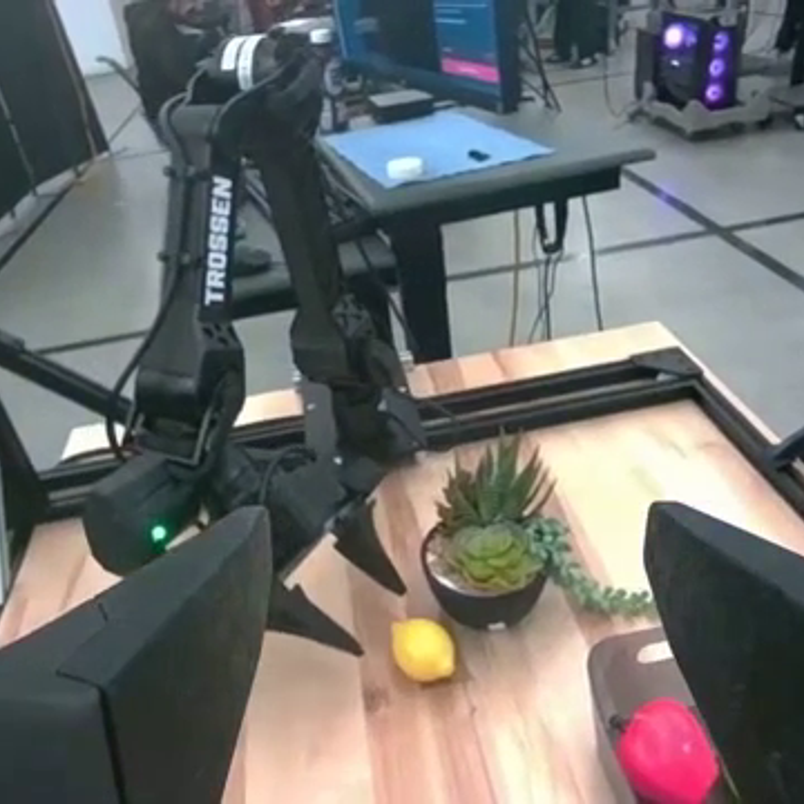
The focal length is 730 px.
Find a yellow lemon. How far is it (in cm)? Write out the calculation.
Position in the image: (420, 637)
Edges: (423, 619), (423, 682)
Apparent size = 682 - 619 = 63 px
Actual size ~ 4.4 cm
Distance = focal length * actual size / apparent size = 730 * 4.4 / 63 = 51.0 cm
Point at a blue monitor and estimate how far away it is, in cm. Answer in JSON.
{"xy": [436, 45], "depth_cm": 102.7}
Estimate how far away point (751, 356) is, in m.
2.454
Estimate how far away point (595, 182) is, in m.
1.116
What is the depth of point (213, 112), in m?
0.497
